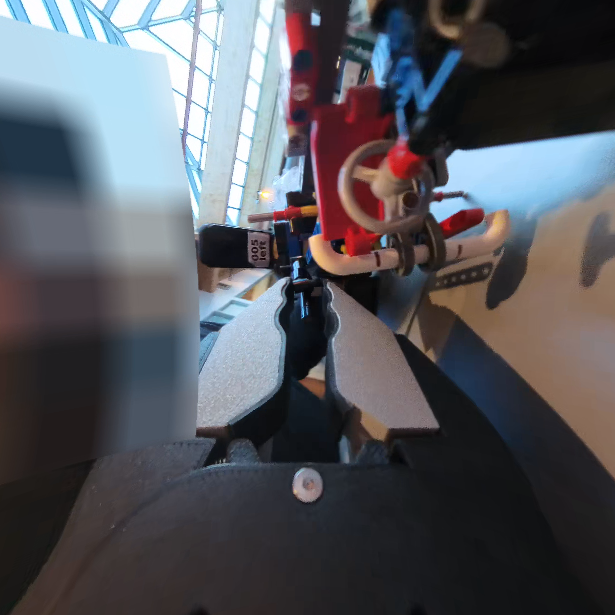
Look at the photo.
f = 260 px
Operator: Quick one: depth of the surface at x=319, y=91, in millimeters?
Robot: 69 millimeters.
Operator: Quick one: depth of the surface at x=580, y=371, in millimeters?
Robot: 74 millimeters.
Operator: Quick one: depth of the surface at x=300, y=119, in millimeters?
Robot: 77 millimeters.
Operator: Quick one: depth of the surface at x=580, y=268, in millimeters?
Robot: 82 millimeters.
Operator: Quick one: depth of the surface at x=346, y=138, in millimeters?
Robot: 80 millimeters.
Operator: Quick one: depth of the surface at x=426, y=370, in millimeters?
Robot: 80 millimeters.
